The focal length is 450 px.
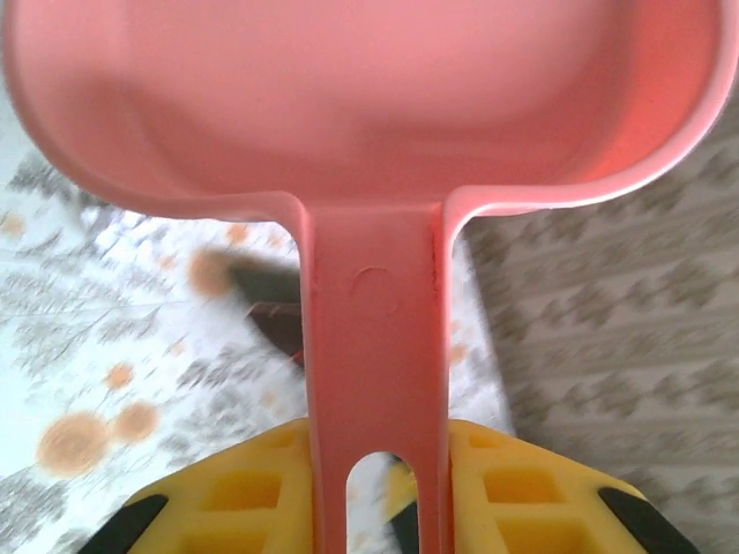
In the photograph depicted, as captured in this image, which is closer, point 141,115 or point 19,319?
point 141,115

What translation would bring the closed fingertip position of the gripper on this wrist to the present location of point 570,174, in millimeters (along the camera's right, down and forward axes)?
(44, -58, 10)

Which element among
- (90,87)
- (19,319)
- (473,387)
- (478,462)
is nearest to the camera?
(478,462)

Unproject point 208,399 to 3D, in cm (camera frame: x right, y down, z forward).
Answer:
(-14.4, 10.6, 39.0)

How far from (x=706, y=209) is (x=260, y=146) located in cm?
69.1

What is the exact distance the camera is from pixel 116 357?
1.138 ft

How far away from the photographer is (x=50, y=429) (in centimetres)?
30.5

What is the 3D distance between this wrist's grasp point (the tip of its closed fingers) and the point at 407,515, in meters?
0.274

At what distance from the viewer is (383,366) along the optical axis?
0.076m

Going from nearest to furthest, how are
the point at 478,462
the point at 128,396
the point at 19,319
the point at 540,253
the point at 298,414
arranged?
1. the point at 478,462
2. the point at 19,319
3. the point at 128,396
4. the point at 298,414
5. the point at 540,253

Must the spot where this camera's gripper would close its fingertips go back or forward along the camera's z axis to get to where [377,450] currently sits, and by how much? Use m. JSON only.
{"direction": "back", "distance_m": 0.017}

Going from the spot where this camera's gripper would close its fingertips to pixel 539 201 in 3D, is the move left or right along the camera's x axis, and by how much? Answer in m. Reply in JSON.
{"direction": "right", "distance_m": 0.025}

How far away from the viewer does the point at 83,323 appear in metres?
0.336

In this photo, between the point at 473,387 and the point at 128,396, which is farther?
the point at 473,387

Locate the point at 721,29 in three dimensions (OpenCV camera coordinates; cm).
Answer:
(6.4, -4.6, 8.2)

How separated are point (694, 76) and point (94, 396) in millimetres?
384

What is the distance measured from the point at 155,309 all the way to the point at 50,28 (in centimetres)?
32.1

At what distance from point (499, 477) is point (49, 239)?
1.241 feet

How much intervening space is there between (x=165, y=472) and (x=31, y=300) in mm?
162

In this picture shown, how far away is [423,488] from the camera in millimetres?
77

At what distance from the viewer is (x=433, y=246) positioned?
75 millimetres

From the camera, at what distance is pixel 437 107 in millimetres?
112

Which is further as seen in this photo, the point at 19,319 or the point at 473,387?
the point at 473,387

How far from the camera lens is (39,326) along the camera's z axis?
1.038 ft

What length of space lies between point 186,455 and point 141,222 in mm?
193

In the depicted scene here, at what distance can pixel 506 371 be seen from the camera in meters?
0.803

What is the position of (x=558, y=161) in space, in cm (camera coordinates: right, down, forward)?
(4.5, -2.8, 10.8)
